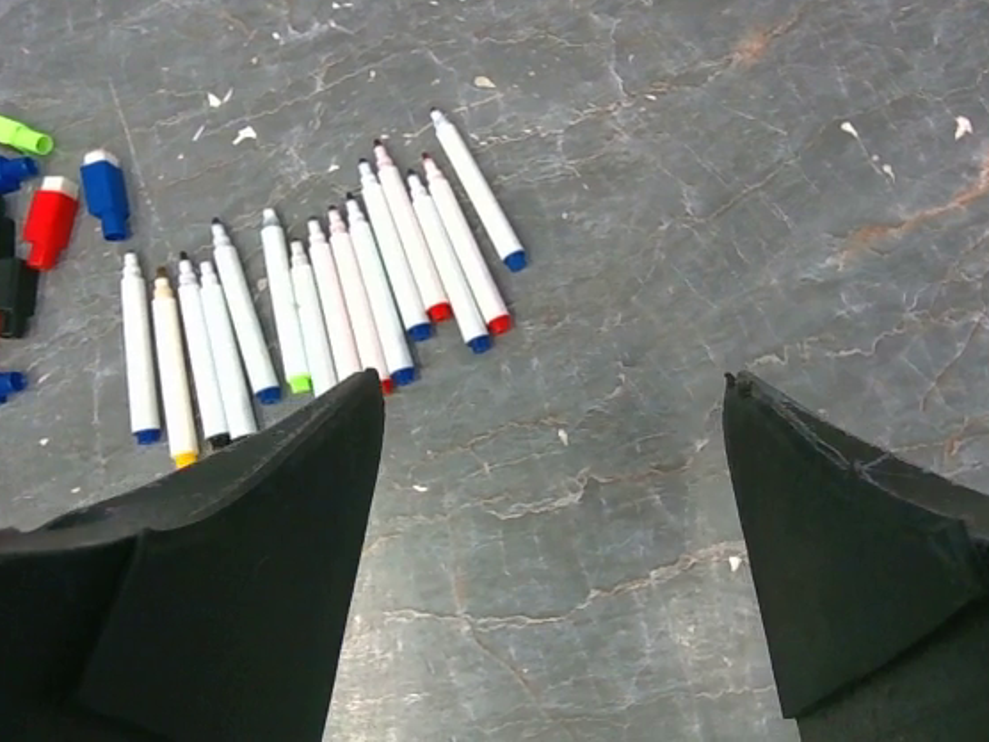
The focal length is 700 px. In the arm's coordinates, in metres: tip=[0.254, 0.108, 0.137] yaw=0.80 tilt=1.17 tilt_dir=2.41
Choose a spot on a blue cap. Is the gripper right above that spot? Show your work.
Blue cap: at (104, 182)
Going straight down, the gripper lands at: (583, 450)
Offset right in the image ≈ -0.206 m
Offset up in the image ≈ 0.115 m
Image right, in the arm's axes = (cos(yaw), sin(yaw)) = (cos(0.80), sin(0.80)) = (0.697, 0.717)
Image up, in the arm's axes = (-sin(yaw), cos(yaw)) = (-0.717, 0.697)
Move = offset right × image right + offset up × image up = -0.206 × (0.697, 0.717) + 0.115 × (-0.717, 0.697) = (-0.226, -0.068) m
Goal = tip + move = (0.254, 0.108) + (-0.226, -0.068) = (0.028, 0.040) m
Length of the move = √((-0.226)² + (-0.068)²) = 0.236 m
Lined up (within 0.02 m)? 0.236 ≥ 0.02, so no
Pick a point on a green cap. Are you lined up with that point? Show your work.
Green cap: at (9, 132)
Going straight down, the gripper lands at: (583, 450)
Offset right in the image ≈ -0.255 m
Offset up in the image ≈ 0.142 m
Image right, in the arm's axes = (cos(yaw), sin(yaw)) = (cos(0.80), sin(0.80)) = (0.697, 0.717)
Image up, in the arm's axes = (-sin(yaw), cos(yaw)) = (-0.717, 0.697)
Move = offset right × image right + offset up × image up = -0.255 × (0.697, 0.717) + 0.142 × (-0.717, 0.697) = (-0.280, -0.084) m
Goal = tip + move = (0.254, 0.108) + (-0.280, -0.084) = (-0.026, 0.024) m
Length of the move = √((-0.280)² + (-0.084)²) = 0.292 m
Lined up (within 0.02 m)? 0.292 ≥ 0.02, so no
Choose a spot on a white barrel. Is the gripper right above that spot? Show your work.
White barrel: at (498, 230)
Going straight down, the gripper lands at: (583, 450)
Offset right in the image ≈ -0.033 m
Offset up in the image ≈ 0.088 m
Image right, in the arm's axes = (cos(yaw), sin(yaw)) = (cos(0.80), sin(0.80)) = (0.697, 0.717)
Image up, in the arm's axes = (-sin(yaw), cos(yaw)) = (-0.717, 0.697)
Move = offset right × image right + offset up × image up = -0.033 × (0.697, 0.717) + 0.088 × (-0.717, 0.697) = (-0.086, 0.038) m
Goal = tip + move = (0.254, 0.108) + (-0.086, 0.038) = (0.168, 0.146) m
Length of the move = √((-0.086)² + 0.038²) = 0.094 m
Lined up (within 0.02 m)? 0.094 ≥ 0.02, so no
